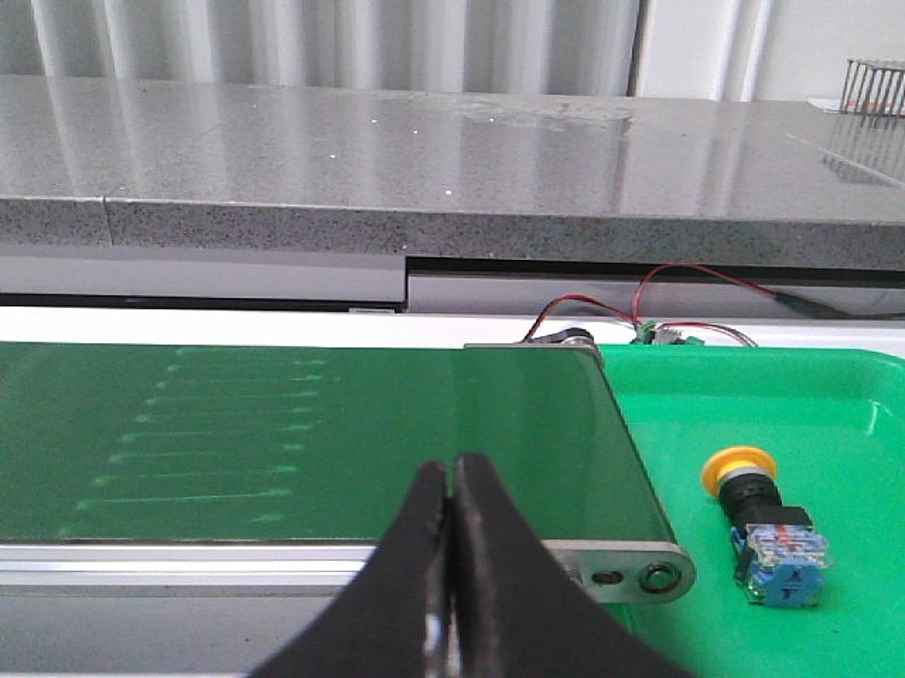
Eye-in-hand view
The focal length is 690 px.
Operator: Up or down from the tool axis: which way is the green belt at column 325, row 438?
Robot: down
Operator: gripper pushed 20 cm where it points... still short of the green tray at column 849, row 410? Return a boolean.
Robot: True
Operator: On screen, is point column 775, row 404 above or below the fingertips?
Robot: Above
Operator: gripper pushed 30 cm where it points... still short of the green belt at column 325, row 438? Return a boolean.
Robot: False
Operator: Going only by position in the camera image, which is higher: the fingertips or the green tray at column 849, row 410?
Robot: The green tray at column 849, row 410
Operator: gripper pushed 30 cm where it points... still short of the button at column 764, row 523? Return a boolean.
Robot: False
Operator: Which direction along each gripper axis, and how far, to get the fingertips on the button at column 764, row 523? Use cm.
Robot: 14.4 right, 13.3 down, 17.9 forward
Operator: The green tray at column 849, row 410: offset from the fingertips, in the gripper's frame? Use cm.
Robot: 26.1 right, 14.7 down, 32.0 forward
